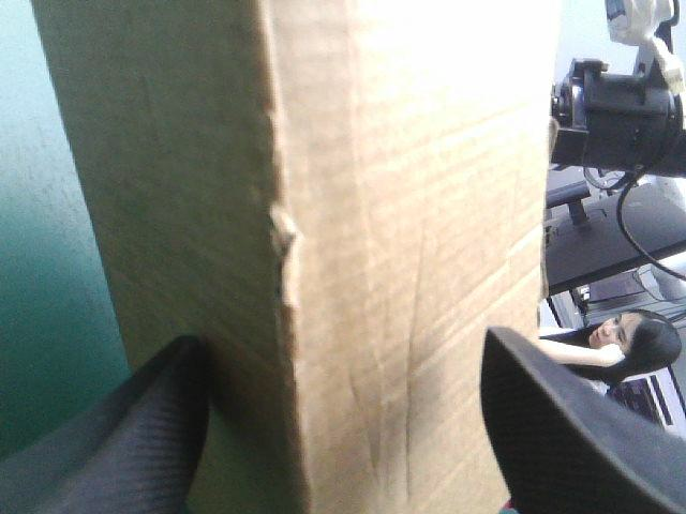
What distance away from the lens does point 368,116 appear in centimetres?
9.5

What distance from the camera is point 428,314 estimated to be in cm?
12.3

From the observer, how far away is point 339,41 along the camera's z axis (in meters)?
0.086

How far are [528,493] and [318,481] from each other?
39 mm

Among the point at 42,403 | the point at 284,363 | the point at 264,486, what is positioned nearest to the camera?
the point at 284,363

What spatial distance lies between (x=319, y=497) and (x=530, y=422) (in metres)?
0.044

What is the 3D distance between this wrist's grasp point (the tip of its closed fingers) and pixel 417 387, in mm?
19

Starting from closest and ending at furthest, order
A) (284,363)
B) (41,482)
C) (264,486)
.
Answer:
(41,482) < (284,363) < (264,486)

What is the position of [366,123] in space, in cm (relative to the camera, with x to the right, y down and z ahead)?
(0.5, -1.9, 9.5)

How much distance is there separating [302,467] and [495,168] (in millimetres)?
83

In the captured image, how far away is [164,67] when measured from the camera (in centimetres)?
9.7

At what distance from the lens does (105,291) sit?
0.339 metres

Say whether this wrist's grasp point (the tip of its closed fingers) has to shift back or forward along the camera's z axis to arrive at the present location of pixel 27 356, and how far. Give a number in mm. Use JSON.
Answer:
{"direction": "forward", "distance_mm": 165}

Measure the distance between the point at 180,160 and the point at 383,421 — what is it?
0.071 metres

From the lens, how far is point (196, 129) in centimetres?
9.5

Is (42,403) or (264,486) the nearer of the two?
(264,486)

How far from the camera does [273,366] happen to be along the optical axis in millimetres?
97

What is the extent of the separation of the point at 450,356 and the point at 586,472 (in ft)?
0.201

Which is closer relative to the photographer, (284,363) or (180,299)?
(284,363)

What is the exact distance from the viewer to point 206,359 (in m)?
0.116

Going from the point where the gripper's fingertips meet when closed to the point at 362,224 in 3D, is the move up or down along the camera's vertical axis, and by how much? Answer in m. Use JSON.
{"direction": "up", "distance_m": 0.033}

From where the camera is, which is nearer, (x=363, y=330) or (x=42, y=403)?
(x=363, y=330)

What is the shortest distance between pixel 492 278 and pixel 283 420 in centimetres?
7.2

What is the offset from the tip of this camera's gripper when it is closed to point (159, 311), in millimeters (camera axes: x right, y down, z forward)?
(-46, -11, 13)

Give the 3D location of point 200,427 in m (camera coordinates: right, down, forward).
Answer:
(-0.029, 0.042, 0.113)

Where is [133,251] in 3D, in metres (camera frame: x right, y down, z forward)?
(-0.052, 0.005, 0.134)

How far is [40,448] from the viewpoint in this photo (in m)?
0.074
